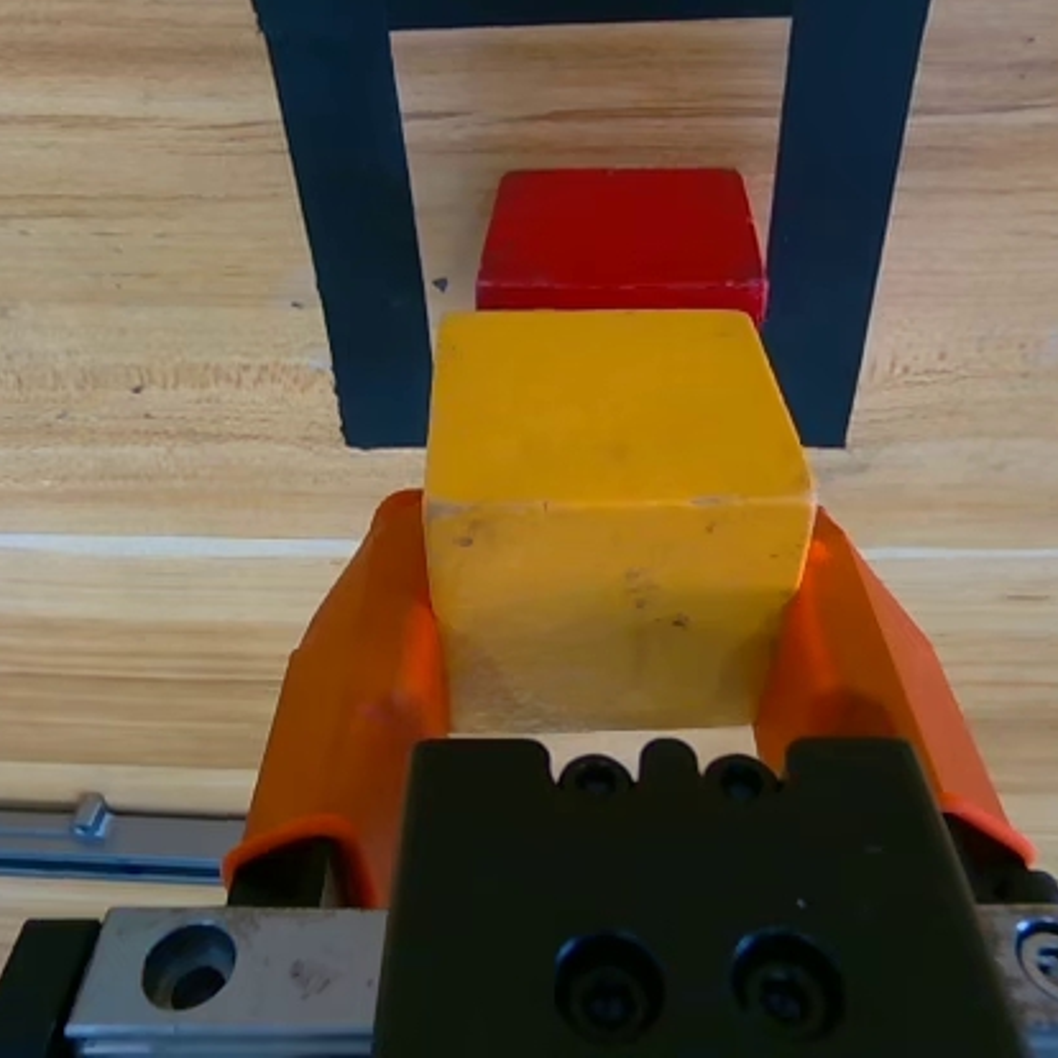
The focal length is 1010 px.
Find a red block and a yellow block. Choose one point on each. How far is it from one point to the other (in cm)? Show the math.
Red block: at (581, 238), depth ≈ 14.7 cm
Yellow block: at (619, 502), depth ≈ 10.5 cm
Gap across the image ≈ 3.7 cm
Depth gap = 14.7 − 10.5 = 4.2 cm
Total distance = √(gap across the image² + depth gap²) = √(3.7² + 4.2²) = 5.6 cm
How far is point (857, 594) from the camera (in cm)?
11.3
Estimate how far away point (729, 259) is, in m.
0.14
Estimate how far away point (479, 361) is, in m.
0.12
